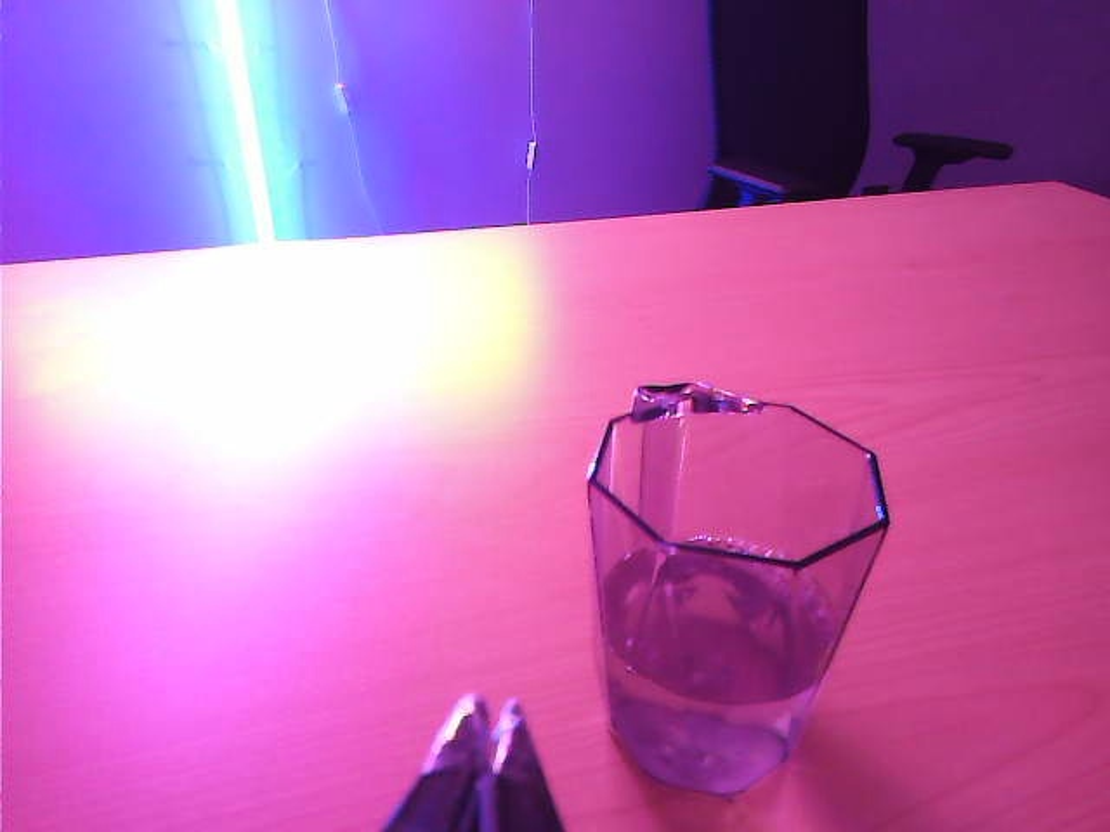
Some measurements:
Q1. For a 5.9 in opening, is the mug narrow enough? True or false?
A1. True.

Q2. Along whichever side is longest, how long is the mug?
A2. About 4.8 in.

Q3. Which one is less deep in the scene, the black office chair or the mug?
A3. The mug.

Q4. Measure the straight-line distance from the black office chair seen at x=788, y=96 to the mug seen at x=737, y=588.
A4. About 65.6 in.

